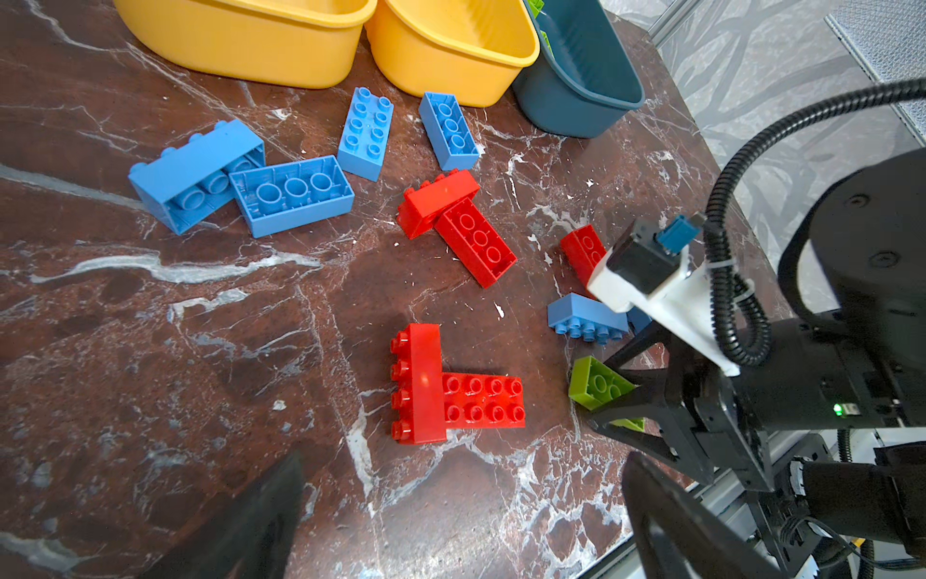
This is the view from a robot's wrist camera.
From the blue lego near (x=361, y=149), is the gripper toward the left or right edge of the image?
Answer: right
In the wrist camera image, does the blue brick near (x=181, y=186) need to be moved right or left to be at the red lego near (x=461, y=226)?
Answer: right
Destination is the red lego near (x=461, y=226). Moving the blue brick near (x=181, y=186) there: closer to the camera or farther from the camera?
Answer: farther
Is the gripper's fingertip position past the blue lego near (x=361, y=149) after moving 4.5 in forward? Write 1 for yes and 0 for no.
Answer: 0
